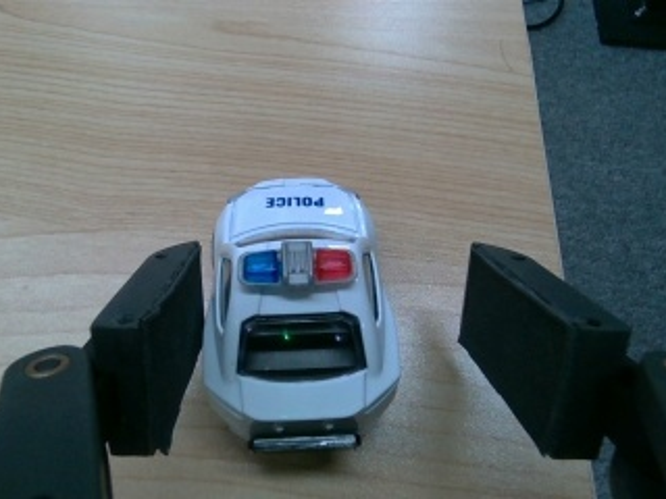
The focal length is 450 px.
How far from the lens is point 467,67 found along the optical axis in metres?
0.165

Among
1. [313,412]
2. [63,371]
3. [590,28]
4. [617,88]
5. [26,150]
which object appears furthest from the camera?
[590,28]

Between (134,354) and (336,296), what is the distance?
3.7 cm

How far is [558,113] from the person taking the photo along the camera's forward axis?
3.397ft

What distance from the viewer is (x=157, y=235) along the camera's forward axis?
0.128 meters

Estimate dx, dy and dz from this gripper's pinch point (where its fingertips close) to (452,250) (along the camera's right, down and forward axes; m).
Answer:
(0.034, -0.006, 0.018)

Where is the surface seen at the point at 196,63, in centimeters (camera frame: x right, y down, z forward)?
(-5.0, -6.8, 16.0)

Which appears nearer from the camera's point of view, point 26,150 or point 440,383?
point 440,383

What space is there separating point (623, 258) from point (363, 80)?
0.896 meters

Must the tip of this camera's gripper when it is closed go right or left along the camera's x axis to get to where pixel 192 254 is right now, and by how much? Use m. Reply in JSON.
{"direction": "left", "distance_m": 0.027}

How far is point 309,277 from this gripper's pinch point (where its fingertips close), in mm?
30

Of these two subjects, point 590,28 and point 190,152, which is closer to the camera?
point 190,152

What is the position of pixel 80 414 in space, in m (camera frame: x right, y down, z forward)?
(-0.031, 0.021, 0.054)

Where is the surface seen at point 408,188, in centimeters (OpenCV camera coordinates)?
(2.3, -1.9, 14.0)

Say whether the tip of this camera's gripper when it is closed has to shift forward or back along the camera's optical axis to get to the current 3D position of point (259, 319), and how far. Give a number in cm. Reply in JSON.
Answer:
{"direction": "back", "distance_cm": 2.8}

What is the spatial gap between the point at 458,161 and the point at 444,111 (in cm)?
2.1

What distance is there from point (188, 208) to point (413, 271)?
6.8cm

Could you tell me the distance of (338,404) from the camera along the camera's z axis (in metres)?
0.084

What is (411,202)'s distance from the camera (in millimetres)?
138

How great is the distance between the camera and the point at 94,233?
0.127 meters

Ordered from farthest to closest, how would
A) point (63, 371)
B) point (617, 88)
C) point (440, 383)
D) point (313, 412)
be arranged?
point (617, 88) > point (440, 383) > point (313, 412) > point (63, 371)

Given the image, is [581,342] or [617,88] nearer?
[581,342]

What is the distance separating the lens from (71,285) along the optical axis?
0.120m

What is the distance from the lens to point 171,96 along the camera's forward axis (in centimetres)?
15.3

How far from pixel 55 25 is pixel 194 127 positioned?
0.081 m

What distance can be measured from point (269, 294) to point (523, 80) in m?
0.130

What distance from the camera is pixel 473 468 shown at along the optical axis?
0.106 meters
